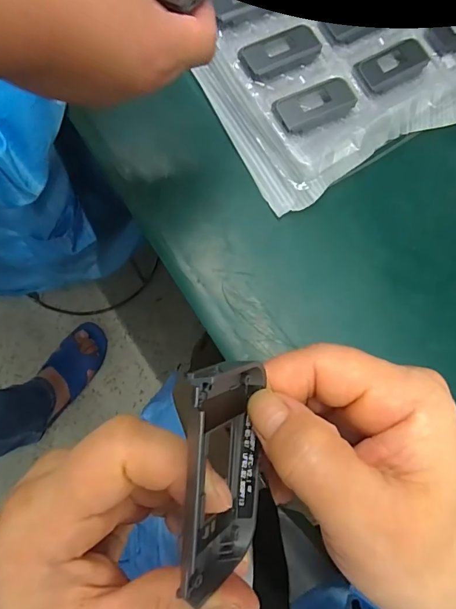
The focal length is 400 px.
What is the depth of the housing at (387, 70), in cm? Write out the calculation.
Edge pixels: (361, 82), (425, 50)
Actual size ≈ 6.8 cm
Size in pixels = √((425 − 361)² + (82 − 50)²) = 72 px
Depth = focal length × actual size / size in pixels = 400 × 6.8 / 72 = 37.8 cm
